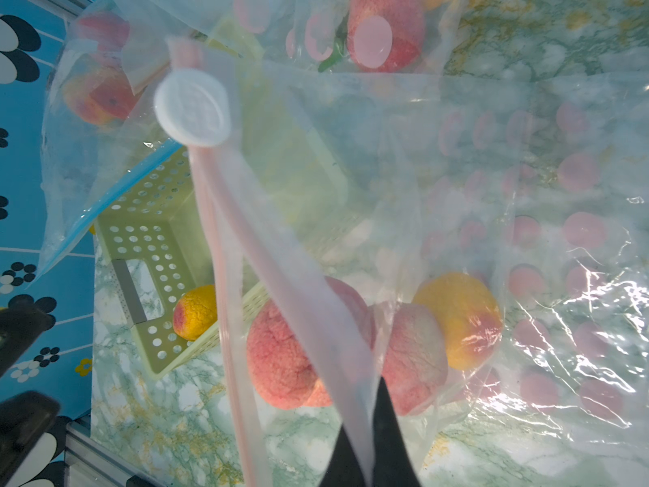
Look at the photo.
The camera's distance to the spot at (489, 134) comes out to 220 millimetres.
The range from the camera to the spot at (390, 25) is 170 millimetres.
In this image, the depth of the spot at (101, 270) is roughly 521 millimetres.
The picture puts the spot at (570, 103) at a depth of 191 millimetres.
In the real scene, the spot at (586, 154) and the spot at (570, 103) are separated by 40 millimetres, point to point.
